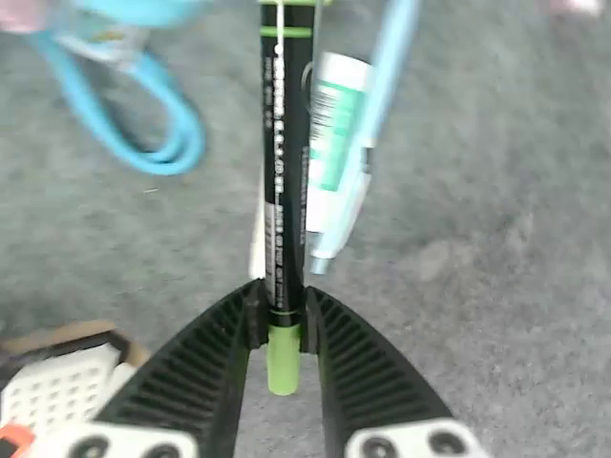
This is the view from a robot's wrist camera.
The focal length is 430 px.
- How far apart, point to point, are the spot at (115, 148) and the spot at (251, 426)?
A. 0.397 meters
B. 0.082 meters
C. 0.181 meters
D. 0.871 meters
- C. 0.181 meters
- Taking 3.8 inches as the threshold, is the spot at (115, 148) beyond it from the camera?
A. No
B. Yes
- B. Yes
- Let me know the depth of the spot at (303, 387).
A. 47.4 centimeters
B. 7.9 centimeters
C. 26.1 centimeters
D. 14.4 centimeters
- C. 26.1 centimeters
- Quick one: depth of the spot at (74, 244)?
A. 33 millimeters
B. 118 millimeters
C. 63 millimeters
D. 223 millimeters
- D. 223 millimeters
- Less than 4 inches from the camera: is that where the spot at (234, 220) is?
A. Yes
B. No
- B. No
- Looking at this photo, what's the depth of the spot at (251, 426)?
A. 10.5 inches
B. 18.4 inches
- A. 10.5 inches
